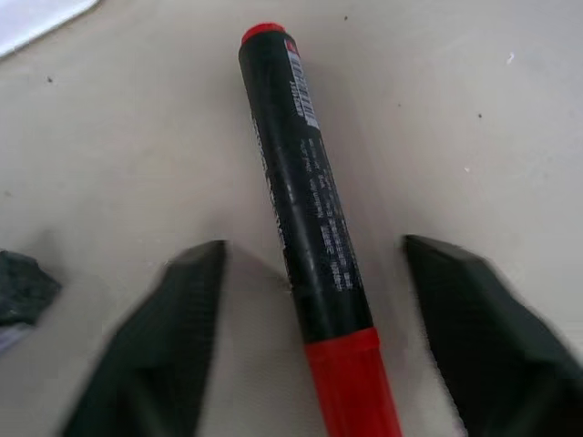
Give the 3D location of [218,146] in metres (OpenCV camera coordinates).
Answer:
(-0.022, -0.023, 0.113)

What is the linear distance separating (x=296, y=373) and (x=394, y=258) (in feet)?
0.136

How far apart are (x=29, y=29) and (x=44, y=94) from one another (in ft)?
0.088

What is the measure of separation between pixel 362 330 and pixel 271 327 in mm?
25

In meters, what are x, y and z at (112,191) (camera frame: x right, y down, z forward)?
(-0.053, -0.008, 0.109)

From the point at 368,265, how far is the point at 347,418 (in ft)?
0.130

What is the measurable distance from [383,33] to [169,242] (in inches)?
3.91

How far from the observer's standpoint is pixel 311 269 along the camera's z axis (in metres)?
0.087

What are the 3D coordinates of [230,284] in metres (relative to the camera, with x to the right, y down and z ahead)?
(-0.016, 0.018, 0.100)

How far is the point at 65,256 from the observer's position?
104 millimetres

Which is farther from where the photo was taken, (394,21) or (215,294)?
(394,21)

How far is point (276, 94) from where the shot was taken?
99 mm

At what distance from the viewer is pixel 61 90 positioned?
121 mm

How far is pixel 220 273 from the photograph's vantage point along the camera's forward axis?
96 millimetres

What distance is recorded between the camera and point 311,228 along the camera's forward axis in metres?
0.089

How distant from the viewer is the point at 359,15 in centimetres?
12.4

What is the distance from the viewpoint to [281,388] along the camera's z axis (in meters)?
0.091

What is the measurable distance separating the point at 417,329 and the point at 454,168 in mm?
49

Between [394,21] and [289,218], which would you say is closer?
[289,218]

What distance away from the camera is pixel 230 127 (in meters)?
0.115
